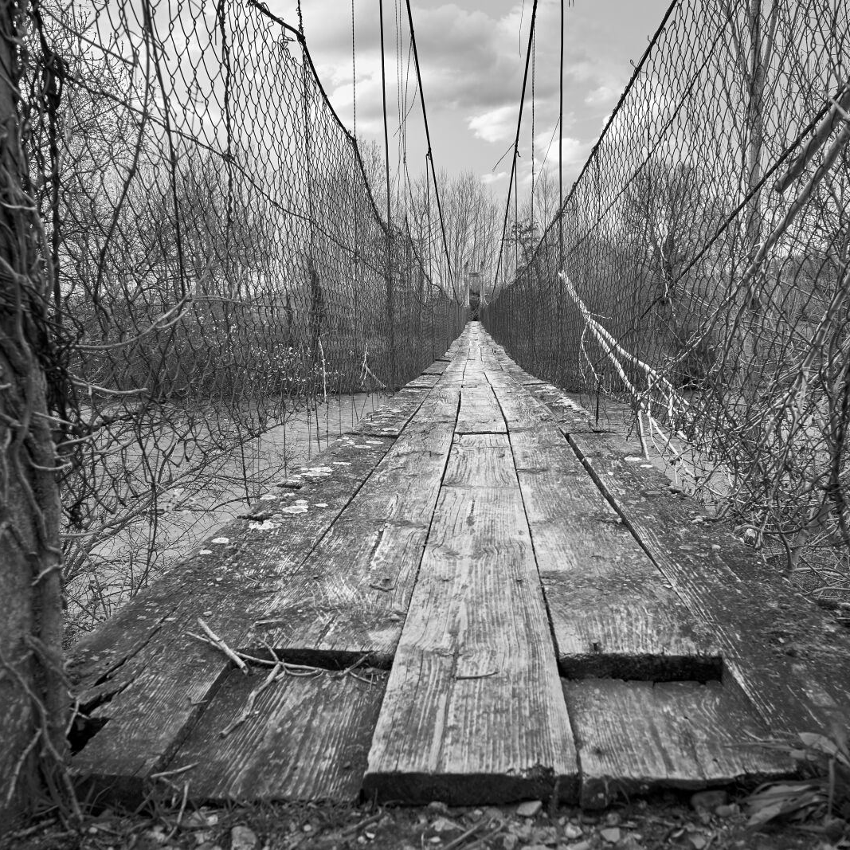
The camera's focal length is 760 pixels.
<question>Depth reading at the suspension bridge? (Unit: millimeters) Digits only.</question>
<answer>1056</answer>
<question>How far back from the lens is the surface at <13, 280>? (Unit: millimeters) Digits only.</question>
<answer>665</answer>
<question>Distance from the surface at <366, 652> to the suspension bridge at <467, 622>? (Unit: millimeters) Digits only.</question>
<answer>151</answer>
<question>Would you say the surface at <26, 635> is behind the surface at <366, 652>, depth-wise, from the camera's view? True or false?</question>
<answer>false</answer>
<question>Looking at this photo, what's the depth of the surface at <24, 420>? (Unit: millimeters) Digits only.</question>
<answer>686</answer>
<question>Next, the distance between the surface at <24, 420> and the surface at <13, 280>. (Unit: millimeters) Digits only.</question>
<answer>124</answer>
